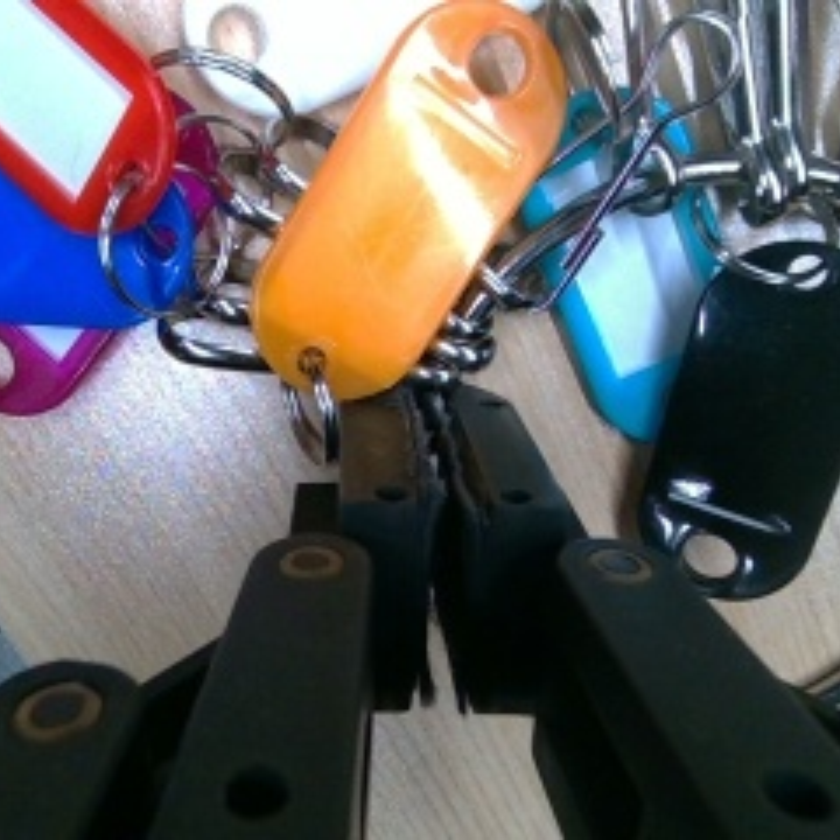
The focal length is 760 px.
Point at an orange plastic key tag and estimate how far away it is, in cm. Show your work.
Position in the image: (411, 194)
Edge pixels: (330, 151), (487, 248)
Size in pixels = sqrt((487 - 330)^2 + (248 - 151)^2) = 185 px
Physical size: about 2.2 cm
Distance from the camera = focal length * physical size / size in pixels = 760 * 2.2 / 185 = 9.0 cm
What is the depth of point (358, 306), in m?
0.095
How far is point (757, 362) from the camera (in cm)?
10.1
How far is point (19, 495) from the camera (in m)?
0.111
